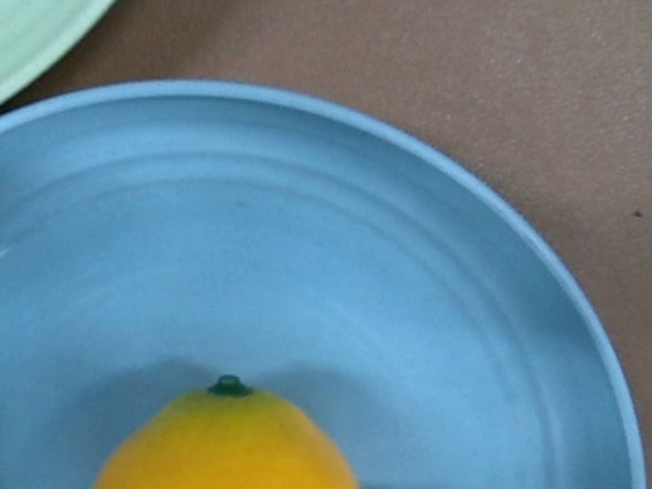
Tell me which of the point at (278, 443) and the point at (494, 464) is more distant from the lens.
point at (494, 464)

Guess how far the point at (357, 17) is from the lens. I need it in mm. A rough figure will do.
165

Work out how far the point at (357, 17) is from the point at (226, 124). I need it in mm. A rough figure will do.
43

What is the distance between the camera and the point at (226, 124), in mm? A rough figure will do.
144

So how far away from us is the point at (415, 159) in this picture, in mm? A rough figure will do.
142

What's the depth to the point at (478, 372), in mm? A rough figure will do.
159

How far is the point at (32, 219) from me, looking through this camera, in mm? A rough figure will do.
154

